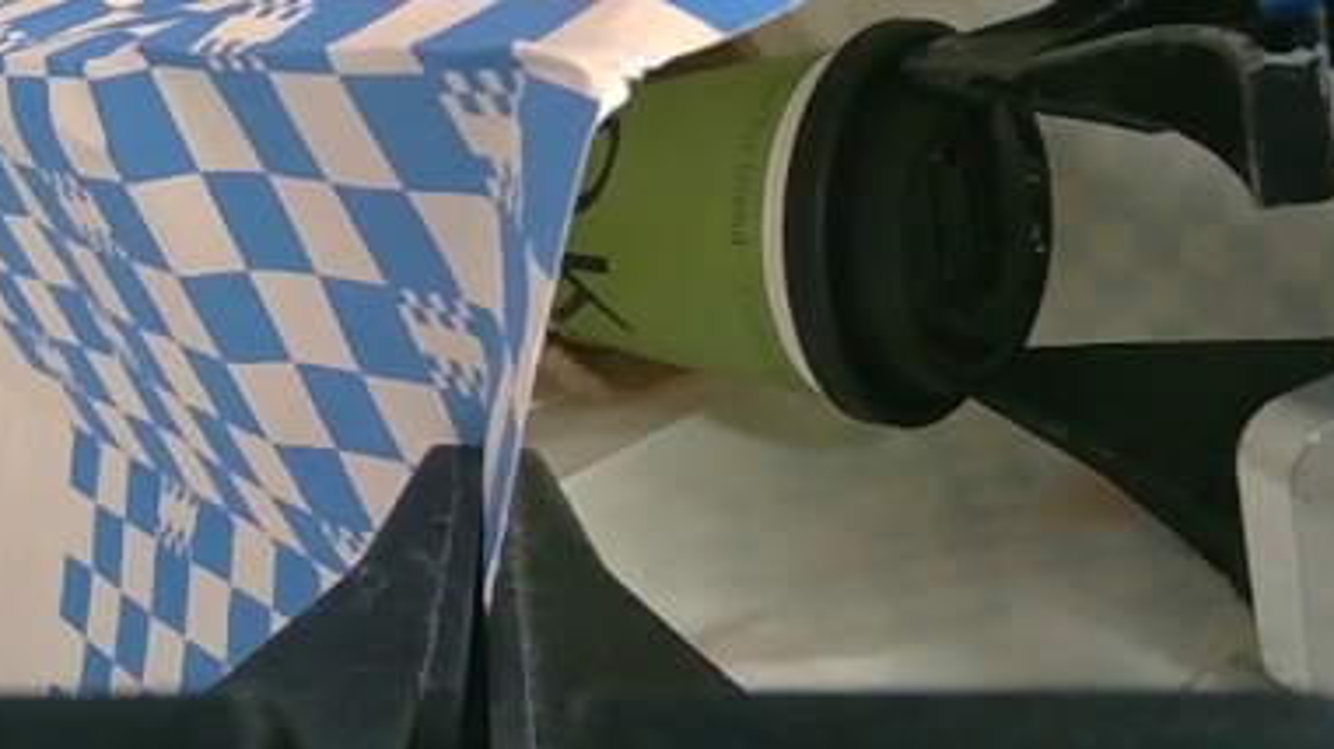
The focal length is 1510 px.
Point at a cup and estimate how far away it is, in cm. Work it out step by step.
Position in the image: (810, 215)
Edges: (772, 381), (868, 29)
Size in the image = √((868 − 772)² + (381 − 29)²) = 365 px
True size ≈ 7.6 cm
Distance from the camera = focal length × true size ÷ size in the image = 1510 × 7.6 ÷ 365 = 31.4 cm
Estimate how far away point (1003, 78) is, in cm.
28.2
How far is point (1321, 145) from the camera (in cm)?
20.4
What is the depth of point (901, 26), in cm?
31.3
